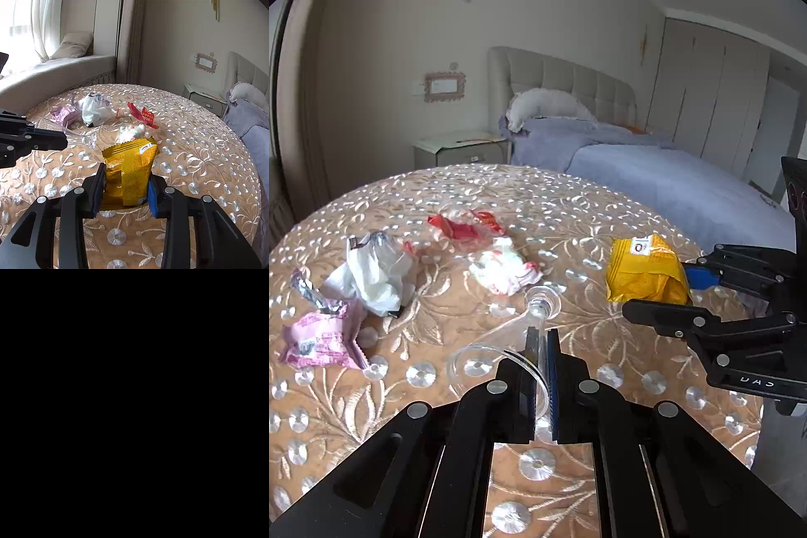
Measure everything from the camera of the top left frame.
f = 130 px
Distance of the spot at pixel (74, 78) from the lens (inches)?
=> 21.7 inches
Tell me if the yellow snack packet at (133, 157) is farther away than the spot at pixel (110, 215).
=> No
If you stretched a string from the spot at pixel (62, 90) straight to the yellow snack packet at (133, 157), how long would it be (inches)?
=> 21.7 inches
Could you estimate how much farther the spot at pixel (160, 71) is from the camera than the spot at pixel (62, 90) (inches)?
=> 34.3 inches
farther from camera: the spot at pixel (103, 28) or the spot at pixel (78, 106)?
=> The spot at pixel (103, 28)
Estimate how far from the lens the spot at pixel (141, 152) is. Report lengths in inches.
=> 4.2 inches
